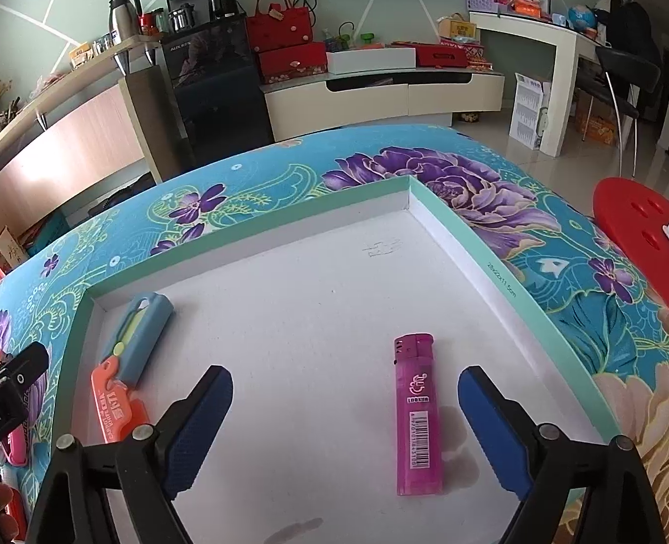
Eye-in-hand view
Which one is less deep in the scene, the spot at [374, 491] or the spot at [430, 80]? Answer: spot at [374, 491]
what is distance of the spot at [204, 252] to the camera
I need it in inches. Just the number. Answer: 8.5
I want to know how far the spot at [555, 69] is from the camera. I need it in inches. Just the number. Answer: 36.0
